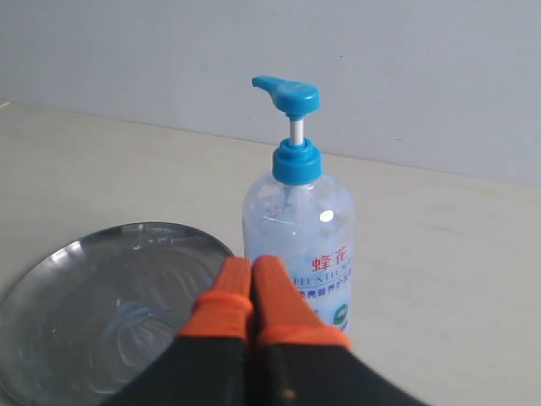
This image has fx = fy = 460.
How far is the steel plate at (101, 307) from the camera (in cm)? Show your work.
True size ~ 25.8 cm
Edges: (3, 389), (195, 229)
Size in the image = sqrt((195 - 3)**2 + (389 - 229)**2) = 250 px
Depth = focal length * true size / size in the image = 460 * 25.8 / 250 = 47.5 cm
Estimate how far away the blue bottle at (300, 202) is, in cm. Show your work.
True size ~ 8.4 cm
Edges: (245, 199), (353, 206)
Size in the image = sqrt((353 - 245)**2 + (206 - 199)**2) = 108 px
Depth = focal length * true size / size in the image = 460 * 8.4 / 108 = 35.8 cm
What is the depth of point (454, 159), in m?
0.670
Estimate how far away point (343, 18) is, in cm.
64.1
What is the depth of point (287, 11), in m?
0.671
